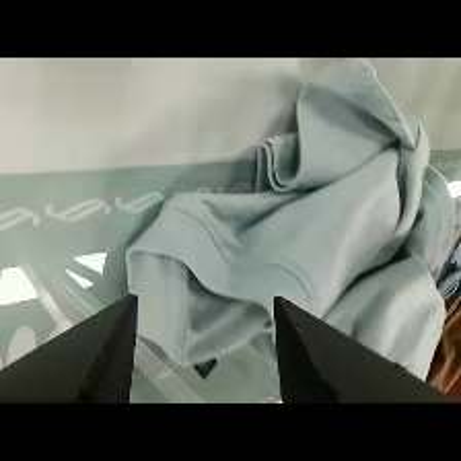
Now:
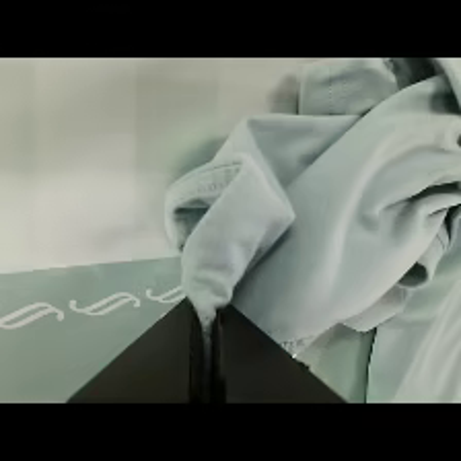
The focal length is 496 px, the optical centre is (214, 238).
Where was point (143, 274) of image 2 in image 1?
[42, 191]
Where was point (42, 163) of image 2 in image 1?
out of view
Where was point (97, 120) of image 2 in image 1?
out of view
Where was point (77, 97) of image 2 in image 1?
out of view
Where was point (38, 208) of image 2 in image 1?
out of view
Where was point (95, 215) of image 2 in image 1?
out of view
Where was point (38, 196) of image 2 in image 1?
out of view
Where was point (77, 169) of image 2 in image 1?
out of view
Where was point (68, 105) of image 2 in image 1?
out of view
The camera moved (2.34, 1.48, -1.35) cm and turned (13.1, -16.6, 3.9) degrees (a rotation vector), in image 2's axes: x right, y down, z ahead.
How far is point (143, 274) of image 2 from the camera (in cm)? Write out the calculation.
Match in image 1: (42, 191)
Lens distortion: small
Without the rotation = (42, 191) rotated by (-13.1, 16.6, -3.9) degrees = (193, 312)
Shift in x = 193 − 143 = 50 px
Pixels from centre = 193 − 214 = -21 px
Depth = (focal length × move right − pixels from centre × move ahead) / shift = (496 × 2.34 − (-21) × (-1.35)) / 50 = (1160.64 − 28.35) / 50 = 1132.29 / 50 = 22.6 cm
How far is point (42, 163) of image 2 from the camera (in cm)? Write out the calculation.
Match in image 1: out of view, so can't triangulate
Depth ≈ 19.0 cm
